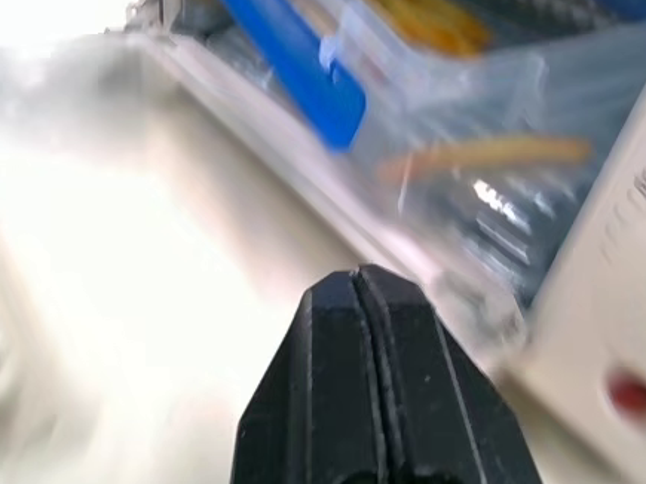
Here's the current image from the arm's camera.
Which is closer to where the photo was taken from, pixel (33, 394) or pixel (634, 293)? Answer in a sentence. In the depth comparison of pixel (33, 394) and pixel (634, 293), the closer one is pixel (634, 293).
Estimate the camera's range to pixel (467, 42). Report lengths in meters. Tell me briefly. The image puts pixel (467, 42) at a depth of 0.306 m.
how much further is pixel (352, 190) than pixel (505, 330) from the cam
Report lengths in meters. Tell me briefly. The extra depth of pixel (352, 190) over pixel (505, 330) is 0.049 m.
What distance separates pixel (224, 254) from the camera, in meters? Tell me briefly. The camera is separated from pixel (224, 254) by 0.243 m.
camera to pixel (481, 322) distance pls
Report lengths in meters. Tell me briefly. Pixel (481, 322) sits 0.181 m from the camera.
